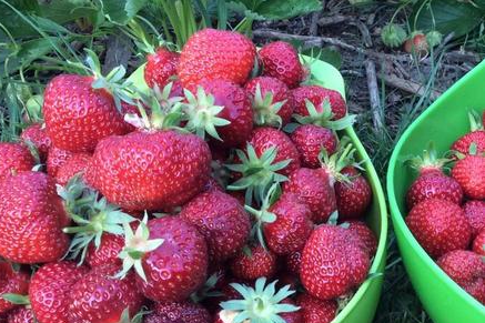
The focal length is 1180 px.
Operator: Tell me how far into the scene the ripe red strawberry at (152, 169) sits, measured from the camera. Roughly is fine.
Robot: approximately 54 cm
